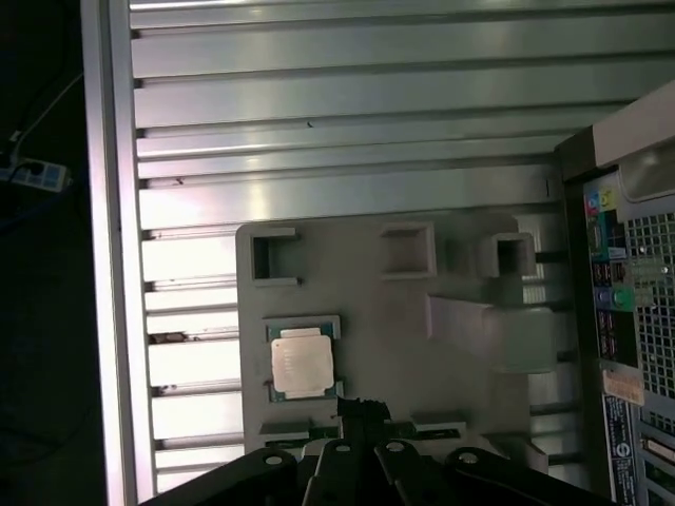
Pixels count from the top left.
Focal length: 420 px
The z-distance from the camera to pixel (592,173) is 11.4 inches.
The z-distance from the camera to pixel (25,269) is 42.9 inches.
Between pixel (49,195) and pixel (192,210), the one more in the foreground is pixel (192,210).
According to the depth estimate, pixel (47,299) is 43.0 inches from the camera.
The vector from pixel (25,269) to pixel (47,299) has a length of 3.9 inches.
